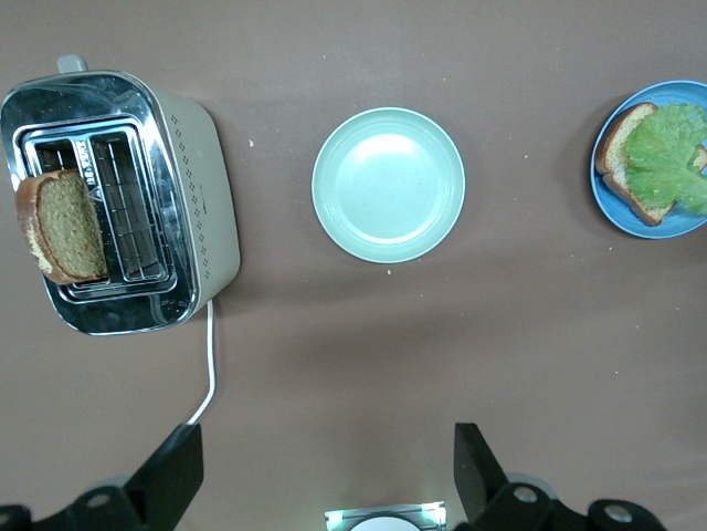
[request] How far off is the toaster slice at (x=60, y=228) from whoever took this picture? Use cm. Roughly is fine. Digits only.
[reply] 38
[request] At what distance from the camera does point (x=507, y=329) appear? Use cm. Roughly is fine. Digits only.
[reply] 62
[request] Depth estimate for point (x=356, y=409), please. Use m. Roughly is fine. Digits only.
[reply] 0.65
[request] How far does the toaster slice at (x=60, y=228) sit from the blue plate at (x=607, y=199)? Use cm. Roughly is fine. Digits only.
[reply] 63
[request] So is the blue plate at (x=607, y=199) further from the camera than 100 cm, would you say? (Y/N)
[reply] N
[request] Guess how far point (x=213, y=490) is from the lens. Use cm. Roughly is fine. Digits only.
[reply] 68
